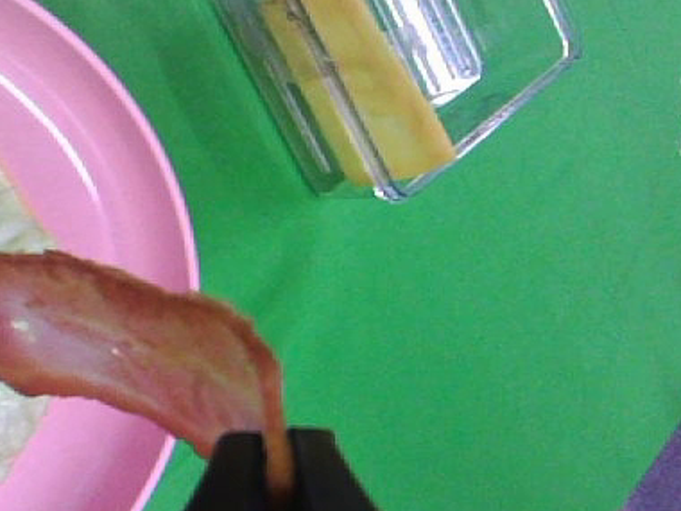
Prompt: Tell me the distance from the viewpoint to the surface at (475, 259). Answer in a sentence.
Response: The surface at (475, 259) lies at roughly 41 cm from the camera.

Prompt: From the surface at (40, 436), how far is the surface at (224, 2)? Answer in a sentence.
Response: In the real scene, the surface at (40, 436) and the surface at (224, 2) are separated by 17 cm, point to point.

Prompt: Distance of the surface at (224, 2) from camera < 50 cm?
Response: Yes

